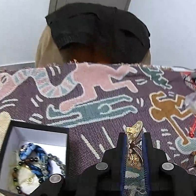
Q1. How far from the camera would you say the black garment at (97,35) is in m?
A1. roughly 0.589 m

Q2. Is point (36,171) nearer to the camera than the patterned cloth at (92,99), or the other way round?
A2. point (36,171)

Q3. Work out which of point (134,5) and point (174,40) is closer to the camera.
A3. point (174,40)

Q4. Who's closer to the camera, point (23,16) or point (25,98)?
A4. point (25,98)

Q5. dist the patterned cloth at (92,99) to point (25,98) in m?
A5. roughly 0.170 m

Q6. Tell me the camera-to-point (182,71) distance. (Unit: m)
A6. roughly 0.593 m

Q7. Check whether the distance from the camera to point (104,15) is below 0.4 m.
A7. no

